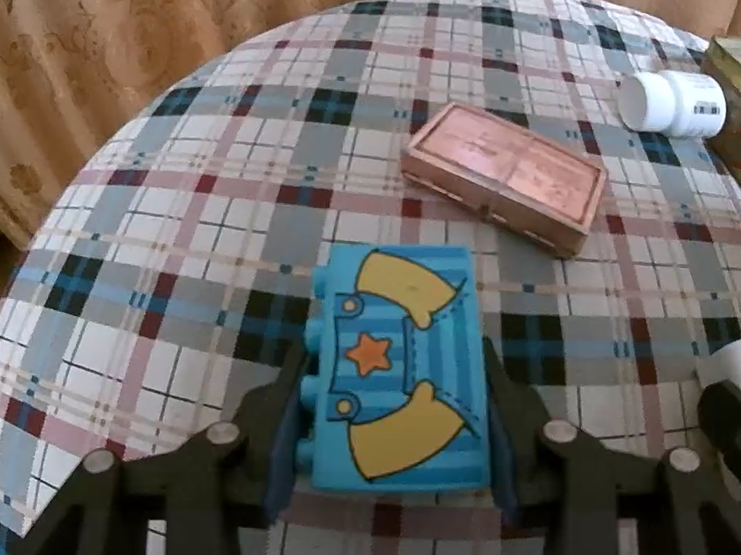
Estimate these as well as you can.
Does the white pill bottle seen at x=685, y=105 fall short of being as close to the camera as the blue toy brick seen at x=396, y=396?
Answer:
yes
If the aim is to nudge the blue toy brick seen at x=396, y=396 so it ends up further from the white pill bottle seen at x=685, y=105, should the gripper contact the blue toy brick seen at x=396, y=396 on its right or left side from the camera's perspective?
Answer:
right
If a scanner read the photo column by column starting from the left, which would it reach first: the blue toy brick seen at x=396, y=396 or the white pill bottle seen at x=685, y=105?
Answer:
the blue toy brick
